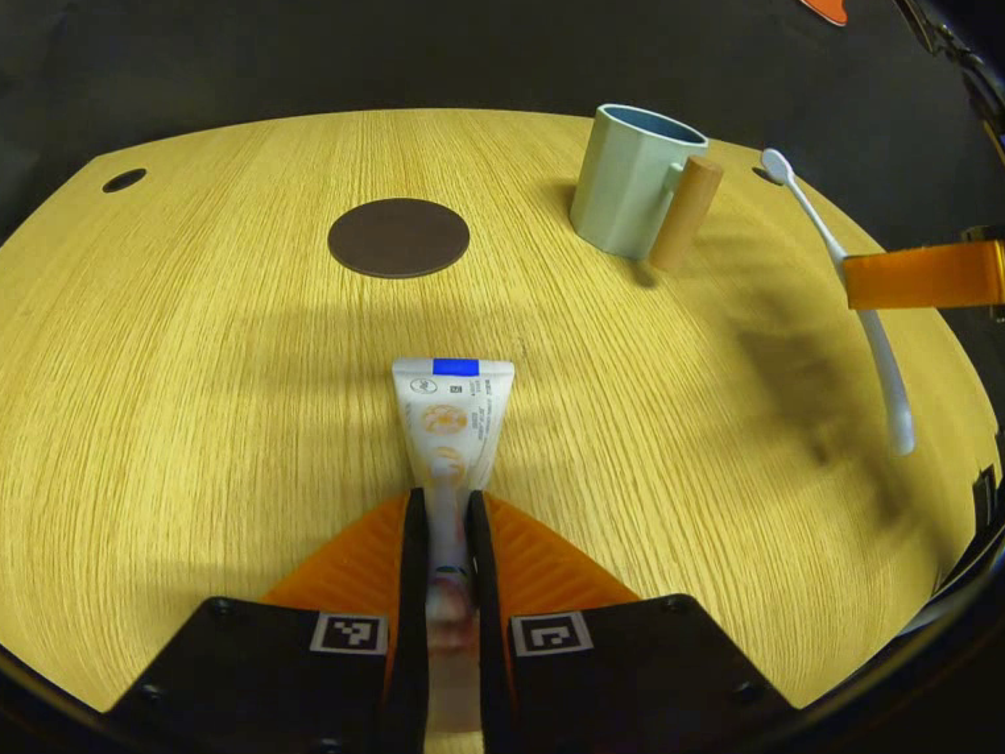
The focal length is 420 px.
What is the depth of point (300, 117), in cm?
43.2
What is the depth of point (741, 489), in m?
0.158
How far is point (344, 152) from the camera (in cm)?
36.1
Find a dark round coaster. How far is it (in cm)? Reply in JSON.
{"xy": [398, 236], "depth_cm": 27.1}
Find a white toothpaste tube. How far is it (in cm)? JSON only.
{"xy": [451, 413], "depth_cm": 15.3}
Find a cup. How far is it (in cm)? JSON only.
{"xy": [632, 182], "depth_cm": 22.2}
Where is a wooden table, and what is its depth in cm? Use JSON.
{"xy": [132, 400], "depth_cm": 17.6}
